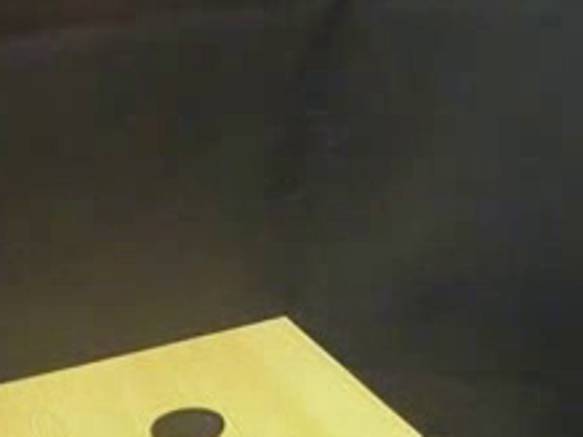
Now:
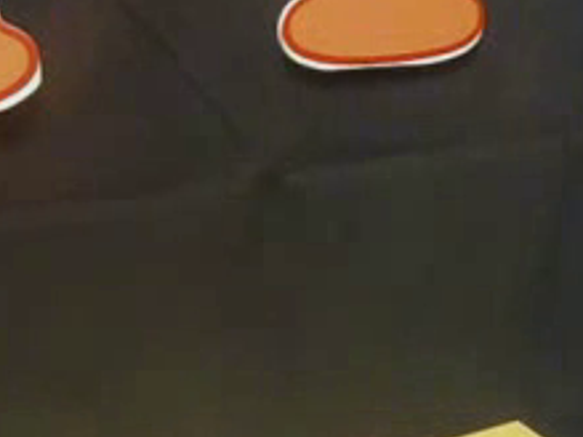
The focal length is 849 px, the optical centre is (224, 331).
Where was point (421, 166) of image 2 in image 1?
[107, 40]
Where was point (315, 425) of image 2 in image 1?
[23, 317]
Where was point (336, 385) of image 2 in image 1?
[39, 274]
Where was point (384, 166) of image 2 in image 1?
[62, 41]
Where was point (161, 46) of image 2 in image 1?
out of view
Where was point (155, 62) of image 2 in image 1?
out of view
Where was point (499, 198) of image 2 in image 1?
[206, 73]
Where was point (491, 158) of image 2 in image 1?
[191, 30]
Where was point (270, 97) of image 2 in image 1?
out of view
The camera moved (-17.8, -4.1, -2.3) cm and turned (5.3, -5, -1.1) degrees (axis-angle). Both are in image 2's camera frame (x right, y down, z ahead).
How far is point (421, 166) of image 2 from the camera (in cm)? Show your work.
In image 1: (107, 40)
Lens distortion: too large to triangulate
Depth ≈ 62.2 cm
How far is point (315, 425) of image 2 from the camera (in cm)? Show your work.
In image 1: (23, 317)
Lens distortion: too large to triangulate
Depth ≈ 70.3 cm
